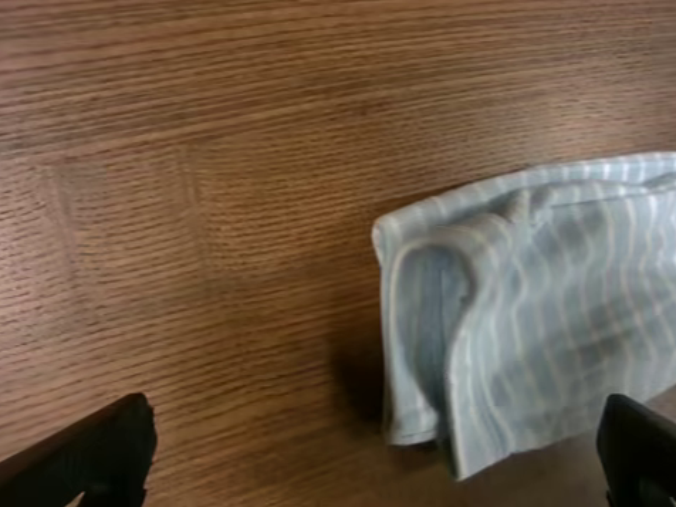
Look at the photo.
Which is nearer to us in this shot, the spot at pixel <531, 196> or the spot at pixel <33, 426>?
Answer:
the spot at pixel <33, 426>
So how far away from us is the spot at pixel <101, 175> in this picture?
Answer:
roughly 14.2 centimeters
Straight-line distance, the spot at pixel <304, 446> to the spot at pixel <328, 310>?
Answer:
roughly 4.9 centimeters
